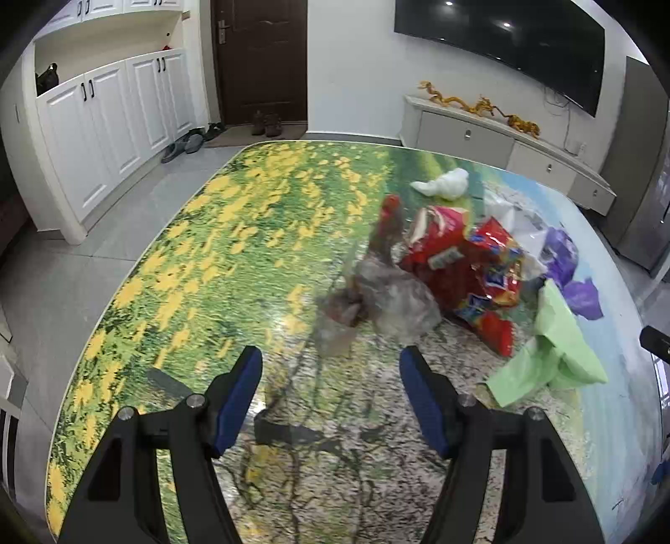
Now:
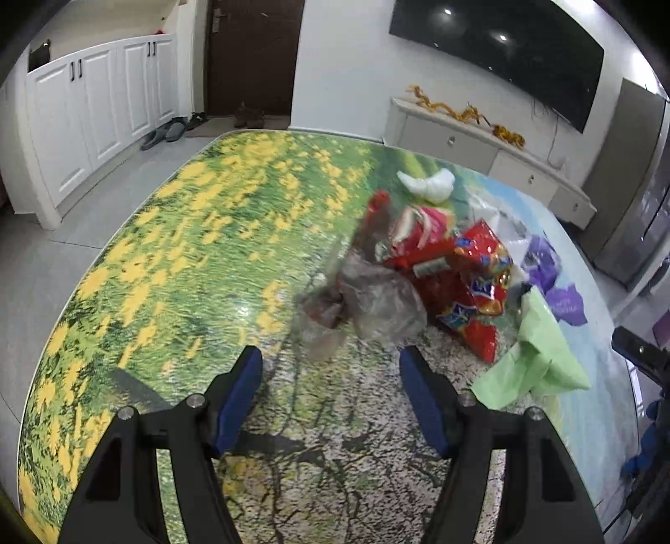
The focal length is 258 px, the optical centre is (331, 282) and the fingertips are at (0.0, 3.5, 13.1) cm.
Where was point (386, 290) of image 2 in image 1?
[400, 289]
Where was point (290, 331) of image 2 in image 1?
[313, 330]
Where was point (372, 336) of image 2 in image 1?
[390, 333]
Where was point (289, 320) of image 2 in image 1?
[312, 321]
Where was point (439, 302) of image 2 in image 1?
[455, 298]
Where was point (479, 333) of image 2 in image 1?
[495, 327]
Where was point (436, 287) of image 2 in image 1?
[451, 285]
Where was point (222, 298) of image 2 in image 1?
[250, 302]
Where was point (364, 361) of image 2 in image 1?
[383, 357]
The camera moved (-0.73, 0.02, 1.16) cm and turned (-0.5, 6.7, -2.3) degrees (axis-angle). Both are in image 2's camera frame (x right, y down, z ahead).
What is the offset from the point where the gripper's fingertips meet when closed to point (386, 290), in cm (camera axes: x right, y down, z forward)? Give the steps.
Same point in image 1: (400, 289)
Lens distortion: too large to triangulate
Depth by eye ≈ 15.5 cm
Right of the camera = (x - centre x) * depth / focal length = (386 - 331) * 15.5 / 258 = 3.3 cm
Down from the camera = (y - centre y) * depth / focal length = (290 - 282) * 15.5 / 258 = 0.5 cm
From the fingertips = (right, down, depth) - fingertips = (3.3, 0.5, 15.5) - (0.0, 3.5, 13.1) = (3.3, -3.0, 2.4) cm
Between the fingers? no
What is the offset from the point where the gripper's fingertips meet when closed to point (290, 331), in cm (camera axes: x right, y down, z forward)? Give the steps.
Same point in image 1: (313, 330)
Lens distortion: too large to triangulate
Depth by eye ≈ 14.3 cm
Right of the camera = (x - centre x) * depth / focal length = (290 - 331) * 14.3 / 258 = -2.3 cm
Down from the camera = (y - centre y) * depth / focal length = (331 - 282) * 14.3 / 258 = 2.7 cm
From the fingertips = (right, down, depth) - fingertips = (-2.3, 2.7, 14.3) - (0.0, 3.5, 13.1) = (-2.3, -0.8, 1.2) cm
Between the fingers? maybe
